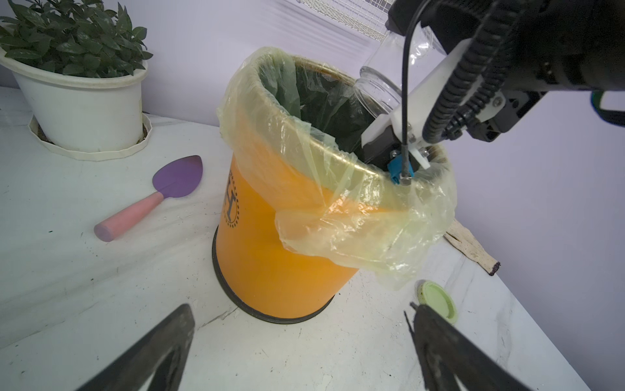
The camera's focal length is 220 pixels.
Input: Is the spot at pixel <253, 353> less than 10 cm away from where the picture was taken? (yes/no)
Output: no
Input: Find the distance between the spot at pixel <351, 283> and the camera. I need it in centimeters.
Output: 40.7 cm
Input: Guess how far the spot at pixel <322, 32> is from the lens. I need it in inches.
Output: 20.6 in
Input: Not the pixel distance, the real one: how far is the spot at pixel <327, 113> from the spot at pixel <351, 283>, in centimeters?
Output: 28.5 cm
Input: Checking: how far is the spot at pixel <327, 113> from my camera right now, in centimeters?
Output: 33.5 cm
